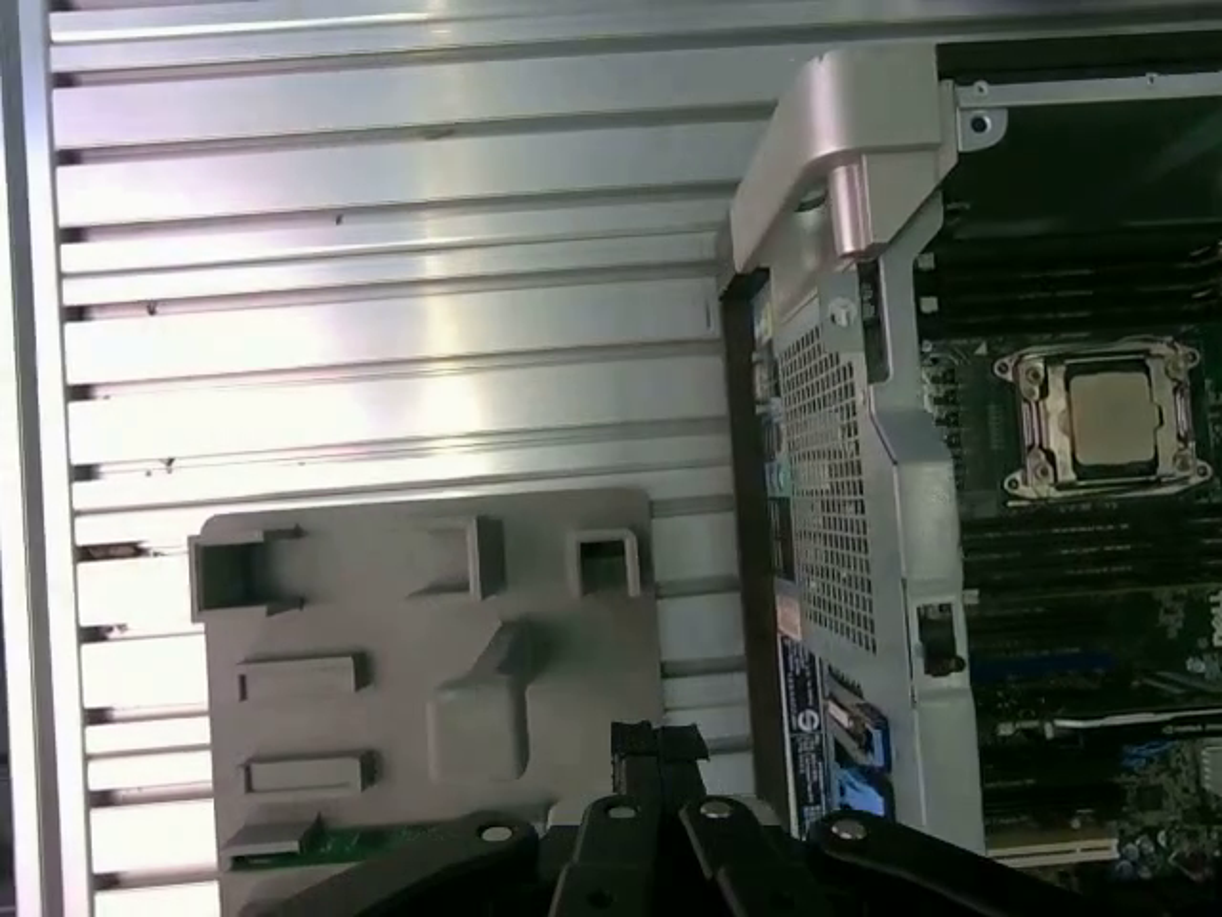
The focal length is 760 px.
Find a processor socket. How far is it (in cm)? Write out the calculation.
Location: (1104, 415)
Edges: (1023, 426), (1190, 412)
Span in the image = √((1190 - 1023)² + (426 - 412)²) = 168 px
True span ≈ 8.3 cm
Depth = focal length × true span / span in the image = 760 × 8.3 / 168 = 37.5 cm
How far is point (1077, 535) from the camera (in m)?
0.360
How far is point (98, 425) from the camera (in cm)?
37.0
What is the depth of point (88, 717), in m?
0.368
